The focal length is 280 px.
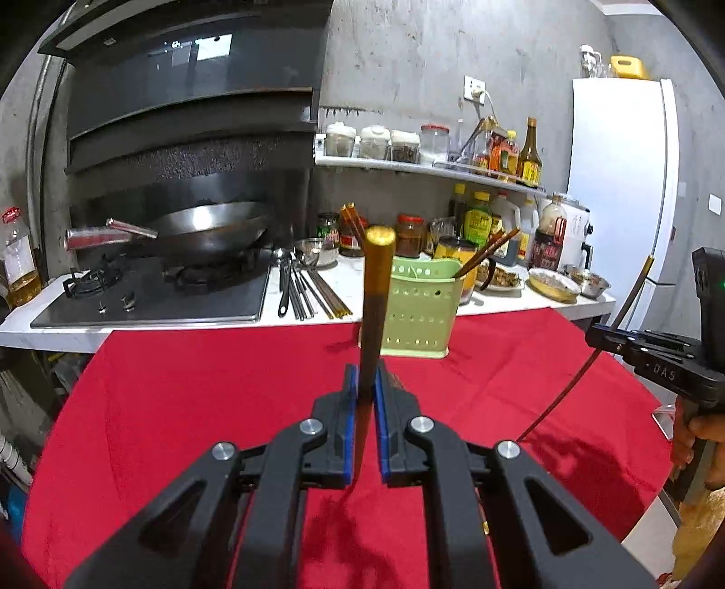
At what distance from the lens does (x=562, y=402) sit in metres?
0.321

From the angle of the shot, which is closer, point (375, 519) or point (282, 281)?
point (375, 519)

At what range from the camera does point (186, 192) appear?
0.668m

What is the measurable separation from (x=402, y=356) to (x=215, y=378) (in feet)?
0.897

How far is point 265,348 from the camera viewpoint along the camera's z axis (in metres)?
0.404

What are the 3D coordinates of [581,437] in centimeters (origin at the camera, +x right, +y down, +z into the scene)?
(29.6, 17.9, 25.7)

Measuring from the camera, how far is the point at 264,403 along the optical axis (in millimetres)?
308

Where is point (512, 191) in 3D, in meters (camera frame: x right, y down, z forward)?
(0.548, -0.414, 0.851)

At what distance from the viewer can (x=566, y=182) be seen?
3.031 feet

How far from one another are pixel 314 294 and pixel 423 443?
1.755 ft

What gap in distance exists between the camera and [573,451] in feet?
0.792

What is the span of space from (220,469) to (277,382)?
307mm

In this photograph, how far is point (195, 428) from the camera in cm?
25.5

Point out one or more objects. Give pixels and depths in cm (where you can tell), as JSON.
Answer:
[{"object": "white counter", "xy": [354, 281], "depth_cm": 67.4}, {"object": "red cloth", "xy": [204, 408], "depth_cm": 28.4}, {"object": "fridge", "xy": [621, 172]}, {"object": "holder", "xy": [422, 308], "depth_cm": 37.9}, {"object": "wok", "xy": [204, 231], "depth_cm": 44.0}]

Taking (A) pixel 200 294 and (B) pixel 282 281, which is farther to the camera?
(B) pixel 282 281

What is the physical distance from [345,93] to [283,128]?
217mm

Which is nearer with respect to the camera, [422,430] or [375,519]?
[422,430]

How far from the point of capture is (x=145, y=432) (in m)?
0.229
